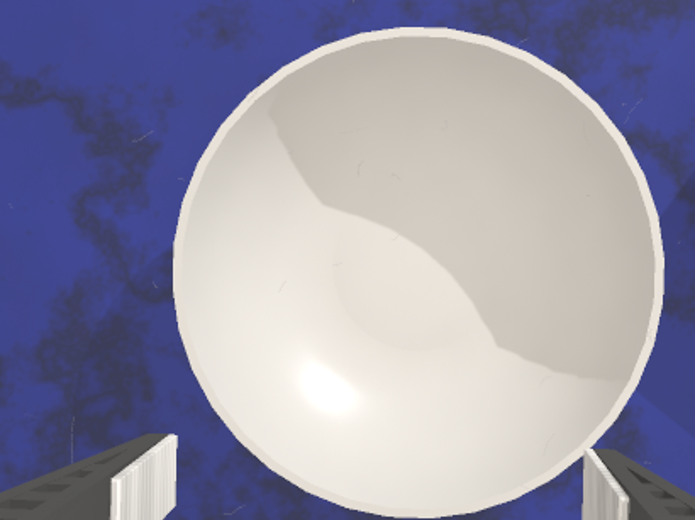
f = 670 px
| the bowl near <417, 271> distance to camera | 25.8 cm |
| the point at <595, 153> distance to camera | 22.1 cm |
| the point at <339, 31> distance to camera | 26.2 cm |
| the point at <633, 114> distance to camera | 25.1 cm |
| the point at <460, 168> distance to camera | 25.4 cm |
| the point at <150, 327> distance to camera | 27.4 cm |
